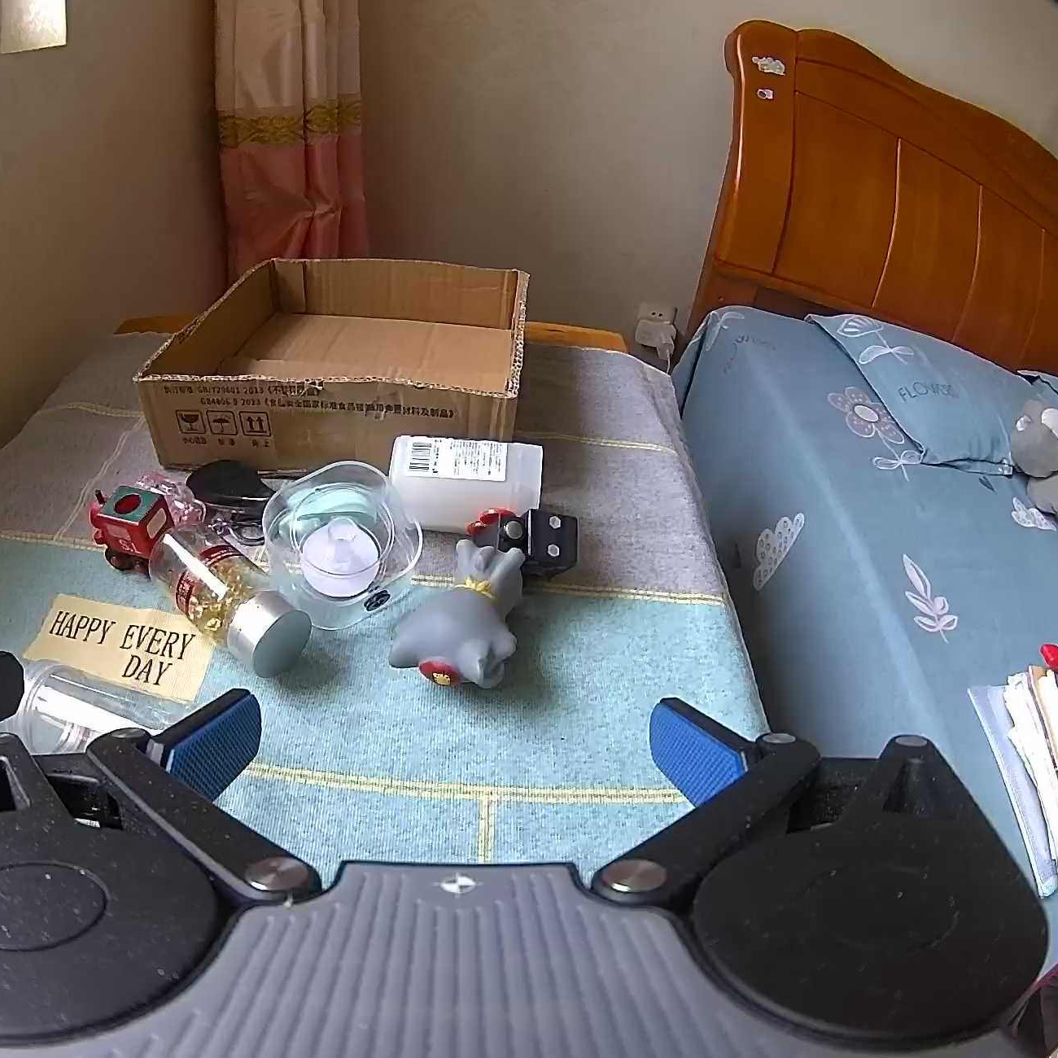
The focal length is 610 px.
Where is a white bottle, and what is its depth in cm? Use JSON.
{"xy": [448, 479], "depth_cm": 32.2}
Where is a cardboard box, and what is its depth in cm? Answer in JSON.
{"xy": [448, 332], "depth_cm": 53.5}
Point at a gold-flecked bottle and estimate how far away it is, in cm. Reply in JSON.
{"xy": [213, 582], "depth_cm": 27.9}
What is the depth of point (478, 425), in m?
0.35
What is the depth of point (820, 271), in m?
0.91
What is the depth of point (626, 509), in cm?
39.7
